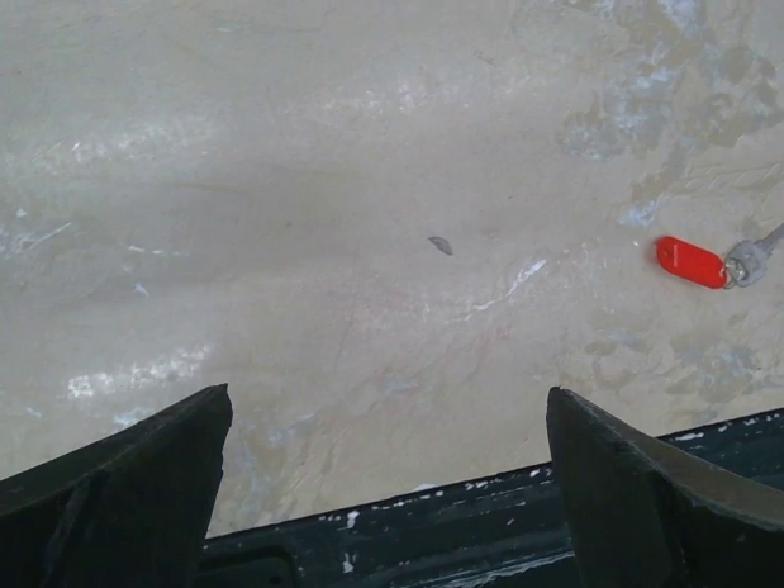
With the gripper at the image centre, which of its sides is more likely to bump the red key at x=687, y=260, left or right?
1. left
2. right
Answer:
2
Seen from the wrist camera, should the robot steer its gripper right or left to retreat from the small silver key at x=746, y=259?
1. left
2. right
Answer:
1
To keep the red key at x=687, y=260 in the shot while discarding one half, left or right, which half goes?
1. right
2. left
Answer:
2
